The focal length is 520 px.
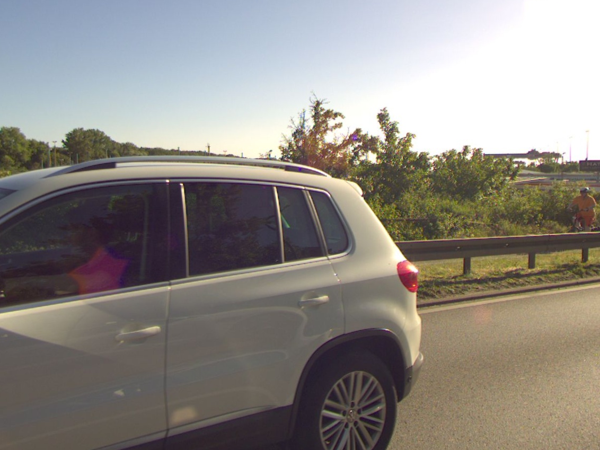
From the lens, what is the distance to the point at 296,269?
285 cm

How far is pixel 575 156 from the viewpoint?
60.8m

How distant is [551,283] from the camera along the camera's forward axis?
31.0ft

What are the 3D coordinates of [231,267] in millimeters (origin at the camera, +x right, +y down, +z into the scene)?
(-353, 213, 2676)

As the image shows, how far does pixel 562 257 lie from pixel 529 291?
442 centimetres

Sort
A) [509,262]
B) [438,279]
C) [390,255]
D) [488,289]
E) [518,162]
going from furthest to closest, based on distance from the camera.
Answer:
[518,162]
[509,262]
[488,289]
[438,279]
[390,255]

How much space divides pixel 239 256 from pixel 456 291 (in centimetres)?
136

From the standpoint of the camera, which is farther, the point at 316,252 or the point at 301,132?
the point at 301,132

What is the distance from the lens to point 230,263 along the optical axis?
305 centimetres

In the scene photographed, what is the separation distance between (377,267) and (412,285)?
26 cm

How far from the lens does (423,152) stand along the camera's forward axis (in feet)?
61.0

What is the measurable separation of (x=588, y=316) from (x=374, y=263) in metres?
5.23

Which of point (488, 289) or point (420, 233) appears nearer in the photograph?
point (420, 233)

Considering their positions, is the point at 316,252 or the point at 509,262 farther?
the point at 509,262

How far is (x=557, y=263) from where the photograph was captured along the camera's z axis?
10775mm

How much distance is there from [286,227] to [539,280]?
7863 mm

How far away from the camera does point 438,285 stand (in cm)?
330

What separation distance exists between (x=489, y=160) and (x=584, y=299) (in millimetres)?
11570

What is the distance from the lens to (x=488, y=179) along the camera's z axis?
766 inches

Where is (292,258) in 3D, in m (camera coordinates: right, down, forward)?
(-0.04, 0.17, 2.84)

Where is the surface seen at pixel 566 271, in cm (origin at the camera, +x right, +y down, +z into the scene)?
(485, 80, 1029)

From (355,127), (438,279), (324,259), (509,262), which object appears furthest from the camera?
(355,127)

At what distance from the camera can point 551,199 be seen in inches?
798
